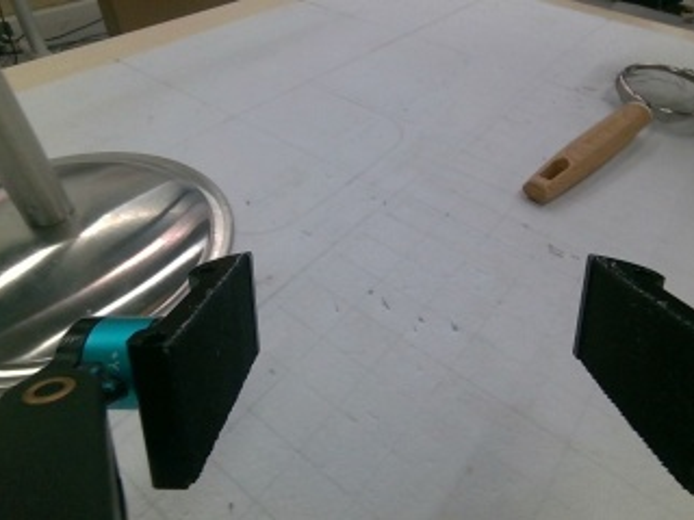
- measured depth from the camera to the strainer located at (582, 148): 10.4 inches
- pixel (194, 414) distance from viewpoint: 3.0 inches
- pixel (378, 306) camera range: 7.9 inches
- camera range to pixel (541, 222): 9.6 inches
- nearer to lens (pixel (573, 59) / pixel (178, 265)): Pixel (178, 265)
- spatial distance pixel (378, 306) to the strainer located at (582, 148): 6.4 inches
